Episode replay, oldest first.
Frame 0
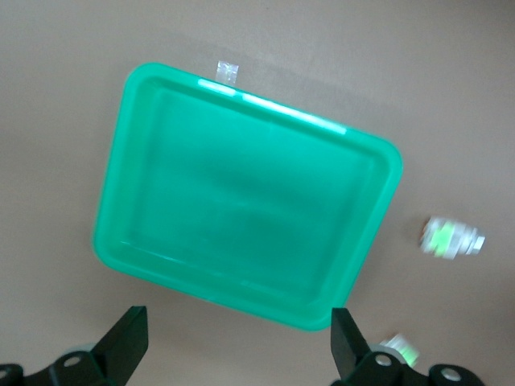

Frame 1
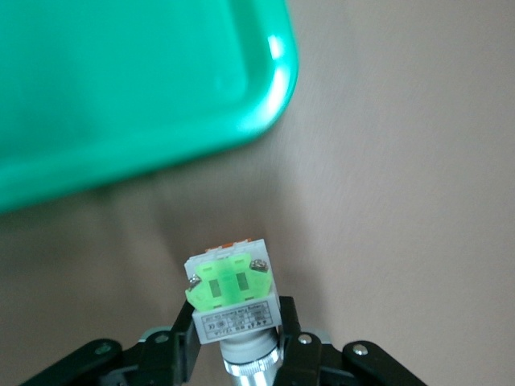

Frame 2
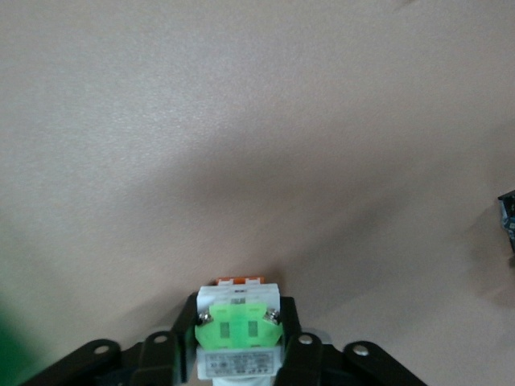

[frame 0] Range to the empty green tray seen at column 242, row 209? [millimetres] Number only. 412
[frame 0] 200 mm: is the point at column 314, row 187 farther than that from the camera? yes
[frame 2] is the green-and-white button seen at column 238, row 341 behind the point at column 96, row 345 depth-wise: yes
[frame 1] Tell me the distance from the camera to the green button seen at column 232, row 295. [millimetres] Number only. 128
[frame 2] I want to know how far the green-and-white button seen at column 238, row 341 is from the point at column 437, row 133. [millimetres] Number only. 131
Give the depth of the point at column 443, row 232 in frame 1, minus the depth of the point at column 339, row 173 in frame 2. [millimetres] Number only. 29
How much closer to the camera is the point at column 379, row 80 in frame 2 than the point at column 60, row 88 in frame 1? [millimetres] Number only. 23
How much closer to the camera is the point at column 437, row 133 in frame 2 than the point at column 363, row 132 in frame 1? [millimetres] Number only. 22
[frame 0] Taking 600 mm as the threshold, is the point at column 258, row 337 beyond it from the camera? no
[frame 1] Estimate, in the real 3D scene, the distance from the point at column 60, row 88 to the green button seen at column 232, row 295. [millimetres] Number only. 139
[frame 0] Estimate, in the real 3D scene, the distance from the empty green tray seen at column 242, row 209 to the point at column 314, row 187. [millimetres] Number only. 97
